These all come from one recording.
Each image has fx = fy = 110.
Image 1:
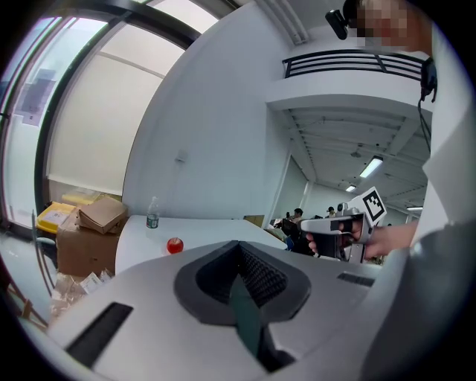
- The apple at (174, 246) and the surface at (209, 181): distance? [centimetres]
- 69 cm
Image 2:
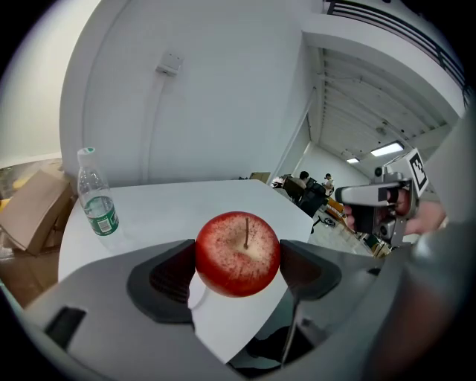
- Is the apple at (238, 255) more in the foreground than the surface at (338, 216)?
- yes
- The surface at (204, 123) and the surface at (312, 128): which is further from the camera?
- the surface at (312, 128)
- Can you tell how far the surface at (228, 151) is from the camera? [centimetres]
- 79 cm
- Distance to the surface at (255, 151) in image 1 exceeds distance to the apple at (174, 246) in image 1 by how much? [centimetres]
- 98 cm
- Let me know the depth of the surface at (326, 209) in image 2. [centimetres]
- 414 cm
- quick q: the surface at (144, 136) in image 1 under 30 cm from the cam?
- no
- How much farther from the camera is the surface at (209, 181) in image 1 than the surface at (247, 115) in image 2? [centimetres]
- 33 cm
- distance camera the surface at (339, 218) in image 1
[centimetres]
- 17 cm
